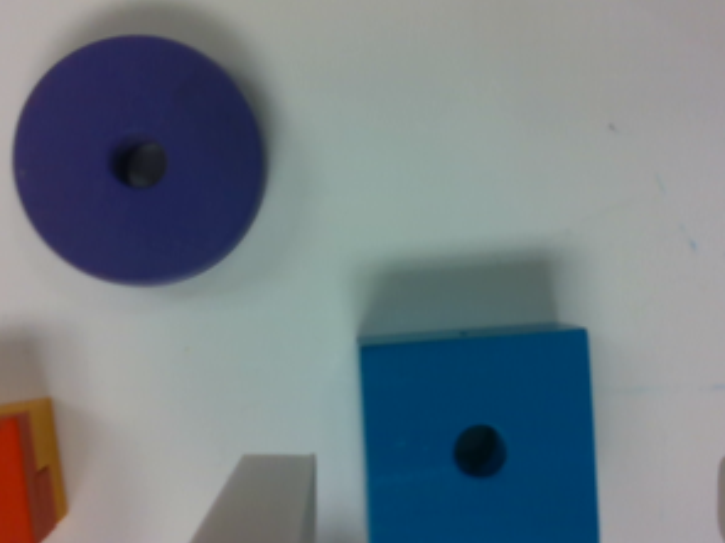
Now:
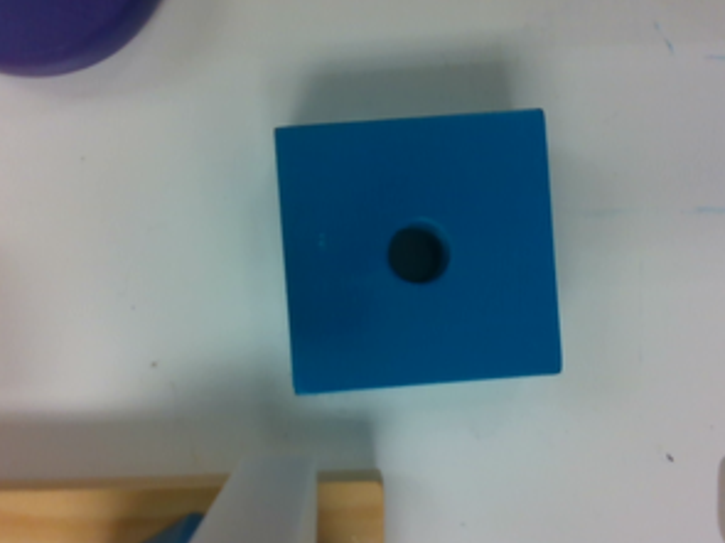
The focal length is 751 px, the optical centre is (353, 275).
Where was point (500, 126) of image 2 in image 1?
[549, 344]
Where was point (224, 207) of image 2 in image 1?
[306, 388]
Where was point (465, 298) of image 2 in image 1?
[520, 490]
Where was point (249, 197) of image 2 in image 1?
[327, 379]
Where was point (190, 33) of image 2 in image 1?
[277, 239]
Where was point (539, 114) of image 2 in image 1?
[583, 332]
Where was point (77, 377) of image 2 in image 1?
[181, 536]
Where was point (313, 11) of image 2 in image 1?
[383, 218]
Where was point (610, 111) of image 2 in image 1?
[641, 303]
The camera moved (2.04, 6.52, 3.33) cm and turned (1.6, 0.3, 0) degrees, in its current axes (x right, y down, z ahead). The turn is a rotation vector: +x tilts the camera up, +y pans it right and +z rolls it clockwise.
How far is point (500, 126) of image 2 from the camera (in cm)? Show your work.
Same point in image 1: (549, 344)
Lens distortion: small
Without the rotation = (549, 344) rotated by (-1.6, -0.3, 0) degrees = (545, 365)
Disparity in y = 365 - 126 = 239 px
Pixels from centre = 365 - 275 = 90 px
Depth = (focal length * move down - pixels from centre * move ahead) / disparity = (751 * 6.52 - 90 * 3.33) / 239 = (4896.52 - 299.7) / 239 = 4596.82 / 239 = 19.2 cm
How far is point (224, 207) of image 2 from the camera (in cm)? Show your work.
Same point in image 1: (306, 388)
Lens distortion: small
Without the rotation = (306, 388) rotated by (-1.6, -0.3, 0) degrees = (302, 410)
Disparity in y = 410 - 207 = 203 px
Pixels from centre = 410 - 275 = 135 px
Depth = (focal length * move down - pixels from centre * move ahead) / disparity = (751 * 6.52 - 135 * 3.33) / 203 = (4896.52 - 449.55) / 203 = 4446.97 / 203 = 21.9 cm
